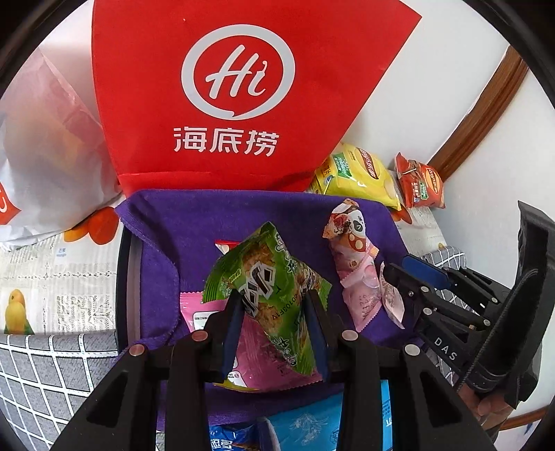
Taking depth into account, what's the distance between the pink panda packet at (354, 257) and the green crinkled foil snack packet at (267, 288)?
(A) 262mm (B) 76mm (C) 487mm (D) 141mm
(D)
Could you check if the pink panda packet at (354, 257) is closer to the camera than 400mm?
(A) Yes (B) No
(A)
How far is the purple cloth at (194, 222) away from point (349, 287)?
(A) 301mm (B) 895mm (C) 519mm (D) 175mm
(D)
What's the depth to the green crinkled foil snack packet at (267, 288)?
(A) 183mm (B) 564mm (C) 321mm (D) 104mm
(D)
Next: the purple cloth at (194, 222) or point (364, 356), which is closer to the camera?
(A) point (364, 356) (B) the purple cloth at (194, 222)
(A)
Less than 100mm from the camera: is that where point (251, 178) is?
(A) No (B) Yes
(A)
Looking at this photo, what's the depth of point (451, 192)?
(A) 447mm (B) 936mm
(A)
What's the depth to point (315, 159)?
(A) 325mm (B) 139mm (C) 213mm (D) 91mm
(C)
